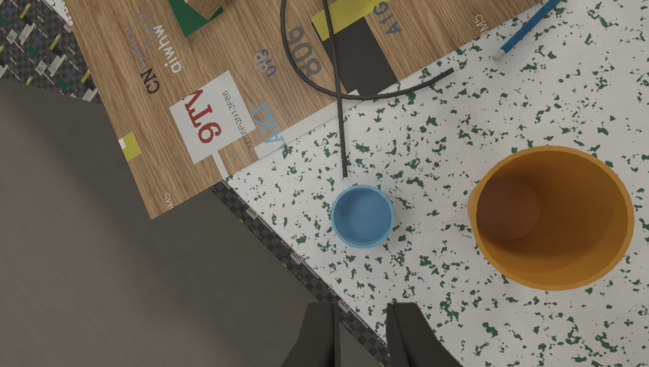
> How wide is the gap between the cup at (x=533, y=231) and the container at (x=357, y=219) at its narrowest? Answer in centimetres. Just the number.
6
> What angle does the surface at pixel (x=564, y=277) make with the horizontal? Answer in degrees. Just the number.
83
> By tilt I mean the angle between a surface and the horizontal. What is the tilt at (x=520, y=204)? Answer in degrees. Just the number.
0
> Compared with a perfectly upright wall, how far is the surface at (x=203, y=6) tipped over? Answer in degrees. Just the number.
0
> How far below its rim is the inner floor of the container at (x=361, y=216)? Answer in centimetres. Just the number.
3
